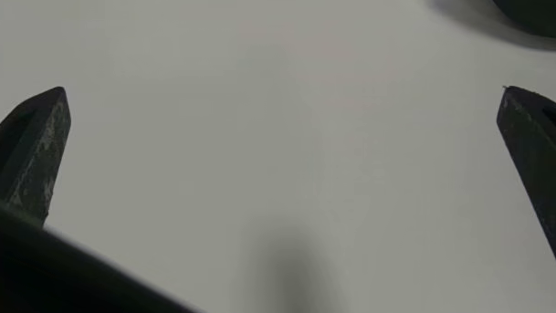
Tell me how far into the scene point column 343, row 68 sits, measured from the camera. [cm] Return JSON.
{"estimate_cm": 25.9}
Tell me how far into the scene point column 382, row 82 sits, measured from the camera. [cm] Return JSON.
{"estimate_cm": 25.4}
Tell me how far into the scene point column 164, row 147 sits, measured from the camera. [cm] Return JSON.
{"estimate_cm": 22.6}
Tell me how far into the scene point column 154, row 53 sits, measured from the camera. [cm] Return JSON.
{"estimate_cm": 26.4}
Tell me how far into the scene point column 456, row 236 sits, measured from the camera. [cm] Return JSON.
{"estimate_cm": 20.3}
